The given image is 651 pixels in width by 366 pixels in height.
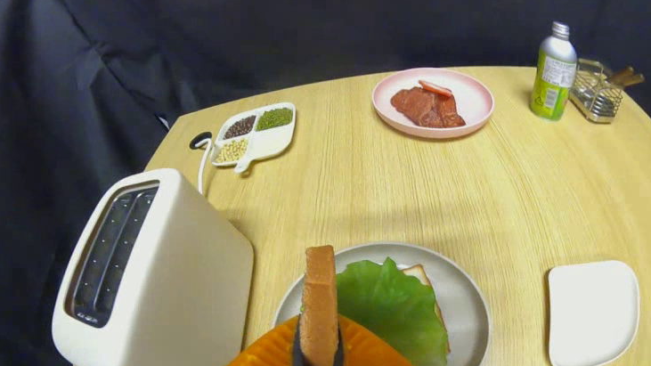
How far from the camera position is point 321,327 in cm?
11.1

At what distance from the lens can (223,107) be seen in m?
0.648

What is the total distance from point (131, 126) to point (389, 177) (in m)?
0.846

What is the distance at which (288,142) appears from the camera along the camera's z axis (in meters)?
0.452

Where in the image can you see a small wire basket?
(599, 93)

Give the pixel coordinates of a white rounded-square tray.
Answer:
(593,315)

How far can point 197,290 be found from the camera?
20.1 centimetres

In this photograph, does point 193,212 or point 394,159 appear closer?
point 193,212

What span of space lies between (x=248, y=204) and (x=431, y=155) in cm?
26.8

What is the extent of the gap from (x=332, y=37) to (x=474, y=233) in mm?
574

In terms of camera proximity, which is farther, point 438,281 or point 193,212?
point 438,281

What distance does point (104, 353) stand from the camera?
4.31 inches

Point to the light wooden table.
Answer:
(364, 191)

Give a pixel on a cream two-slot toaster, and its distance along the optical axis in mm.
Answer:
(160,288), 164 mm

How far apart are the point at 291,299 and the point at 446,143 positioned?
0.320 metres

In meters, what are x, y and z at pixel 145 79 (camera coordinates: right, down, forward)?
(-0.569, -0.392, 0.753)

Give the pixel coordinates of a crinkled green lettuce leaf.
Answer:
(395,309)

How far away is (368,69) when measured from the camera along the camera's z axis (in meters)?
0.662

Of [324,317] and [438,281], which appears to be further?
[438,281]

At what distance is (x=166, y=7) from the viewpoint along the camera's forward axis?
1.833 feet

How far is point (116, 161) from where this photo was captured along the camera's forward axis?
763mm

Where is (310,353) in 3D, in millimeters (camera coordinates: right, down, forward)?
(-6, 79, 99)

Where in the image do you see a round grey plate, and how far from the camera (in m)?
(468,296), 0.226 m
